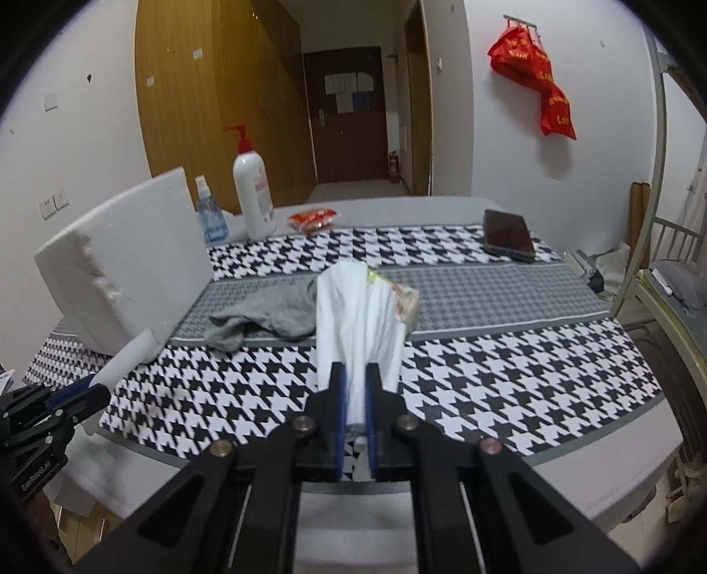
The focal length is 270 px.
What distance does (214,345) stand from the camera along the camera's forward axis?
8.87 inches

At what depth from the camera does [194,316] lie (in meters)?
0.280

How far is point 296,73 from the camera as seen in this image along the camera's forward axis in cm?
236.2

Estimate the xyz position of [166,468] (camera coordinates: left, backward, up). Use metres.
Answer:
(0.141, -0.137, -0.127)

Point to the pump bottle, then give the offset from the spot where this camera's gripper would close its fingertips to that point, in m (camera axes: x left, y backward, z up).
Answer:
[254, 194], offset (0.157, -0.254, 0.202)

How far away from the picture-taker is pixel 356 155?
3464 millimetres

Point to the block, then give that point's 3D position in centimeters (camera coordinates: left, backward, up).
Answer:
[127,264], at (21.3, -18.7, 3.4)

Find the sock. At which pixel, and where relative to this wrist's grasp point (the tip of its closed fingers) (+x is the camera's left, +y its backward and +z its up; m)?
[264, 317], offset (0.087, -0.121, 0.020)

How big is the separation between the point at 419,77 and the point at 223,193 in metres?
2.137

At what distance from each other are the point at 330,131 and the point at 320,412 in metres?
3.986

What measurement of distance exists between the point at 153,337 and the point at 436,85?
2044 mm

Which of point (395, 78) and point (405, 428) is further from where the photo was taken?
point (395, 78)

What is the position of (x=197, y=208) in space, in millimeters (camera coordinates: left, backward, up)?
(288, -419, 170)

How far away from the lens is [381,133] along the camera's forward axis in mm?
3244

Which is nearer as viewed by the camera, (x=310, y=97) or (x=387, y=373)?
(x=387, y=373)

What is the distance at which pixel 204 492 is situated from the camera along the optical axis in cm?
4.5

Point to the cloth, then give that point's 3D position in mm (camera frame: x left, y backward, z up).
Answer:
(530, 380), at (-142, -178, -64)

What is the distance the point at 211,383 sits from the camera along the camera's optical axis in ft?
0.670

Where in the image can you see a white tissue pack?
(357,322)

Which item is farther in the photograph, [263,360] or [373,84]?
[373,84]

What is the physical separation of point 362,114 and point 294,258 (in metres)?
3.700

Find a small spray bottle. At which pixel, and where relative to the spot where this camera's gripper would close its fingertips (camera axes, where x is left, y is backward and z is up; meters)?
[210,216], offset (0.267, -0.305, 0.192)

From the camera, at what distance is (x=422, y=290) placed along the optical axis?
0.284 metres
